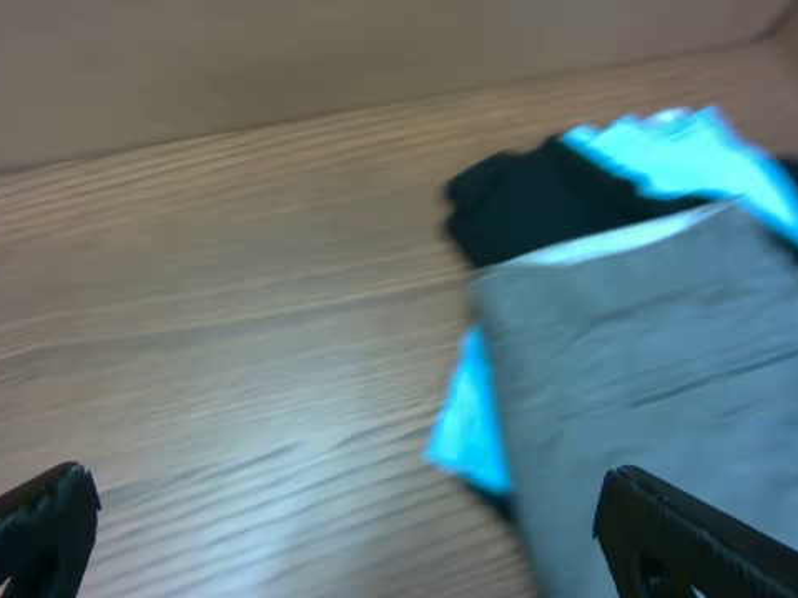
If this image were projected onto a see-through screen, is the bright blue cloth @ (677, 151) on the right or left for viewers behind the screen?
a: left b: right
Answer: a
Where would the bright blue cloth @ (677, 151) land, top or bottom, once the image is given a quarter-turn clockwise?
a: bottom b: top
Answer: a
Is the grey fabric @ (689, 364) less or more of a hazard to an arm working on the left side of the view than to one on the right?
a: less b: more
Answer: a
